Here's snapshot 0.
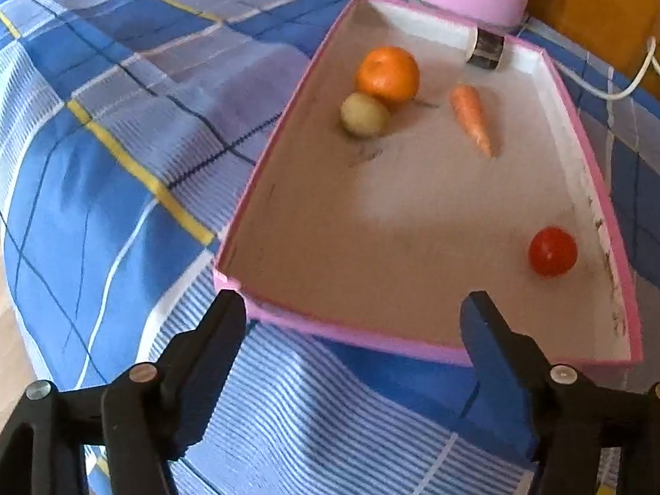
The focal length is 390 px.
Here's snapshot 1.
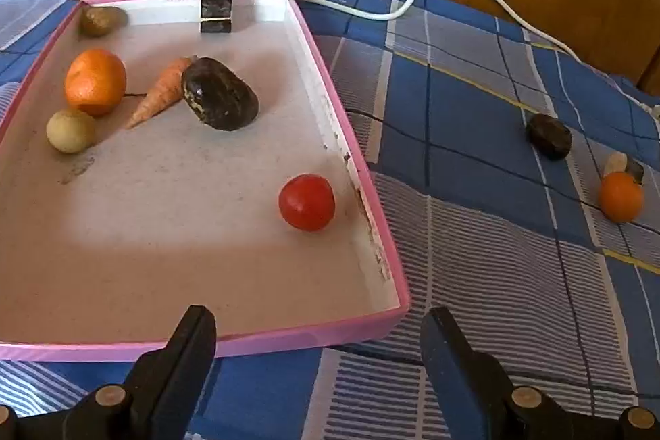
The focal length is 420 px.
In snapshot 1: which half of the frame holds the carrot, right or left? Left
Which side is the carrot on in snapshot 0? Right
